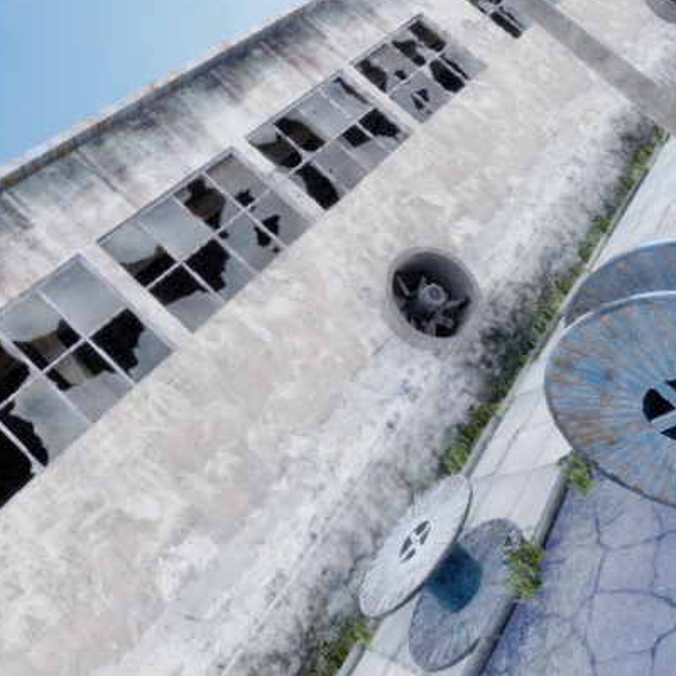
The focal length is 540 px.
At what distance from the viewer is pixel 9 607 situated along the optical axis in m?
8.19

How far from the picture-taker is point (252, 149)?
11819 millimetres

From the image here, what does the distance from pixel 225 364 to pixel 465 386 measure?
4.94 meters

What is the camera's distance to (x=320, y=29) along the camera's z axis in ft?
45.0

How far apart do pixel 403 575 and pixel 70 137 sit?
31.5 ft

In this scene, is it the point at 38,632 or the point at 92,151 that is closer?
the point at 38,632

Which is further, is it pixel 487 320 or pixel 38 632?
pixel 487 320

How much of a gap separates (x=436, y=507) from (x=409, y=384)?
3.72 m

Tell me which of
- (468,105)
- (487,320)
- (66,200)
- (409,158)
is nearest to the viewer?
(66,200)

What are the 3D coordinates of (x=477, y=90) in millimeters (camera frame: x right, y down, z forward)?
(4007, -7163, 14715)

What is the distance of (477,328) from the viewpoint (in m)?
11.3

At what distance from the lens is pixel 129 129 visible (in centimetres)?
1105

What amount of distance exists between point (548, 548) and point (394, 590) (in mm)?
1856

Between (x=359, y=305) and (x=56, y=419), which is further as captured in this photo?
(x=56, y=419)

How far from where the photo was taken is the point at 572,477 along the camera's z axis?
6.74m

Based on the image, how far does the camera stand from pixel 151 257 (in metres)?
13.5

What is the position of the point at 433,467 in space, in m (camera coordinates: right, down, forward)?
(1.80, 2.34, 10.74)

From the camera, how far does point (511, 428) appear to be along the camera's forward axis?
10032 millimetres

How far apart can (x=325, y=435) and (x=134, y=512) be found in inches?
134

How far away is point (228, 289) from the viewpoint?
3020cm

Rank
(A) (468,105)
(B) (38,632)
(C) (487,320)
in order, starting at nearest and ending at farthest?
1. (B) (38,632)
2. (C) (487,320)
3. (A) (468,105)

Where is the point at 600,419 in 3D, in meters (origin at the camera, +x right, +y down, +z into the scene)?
(2.18, 0.64, 4.68)

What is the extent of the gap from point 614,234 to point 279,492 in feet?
32.7
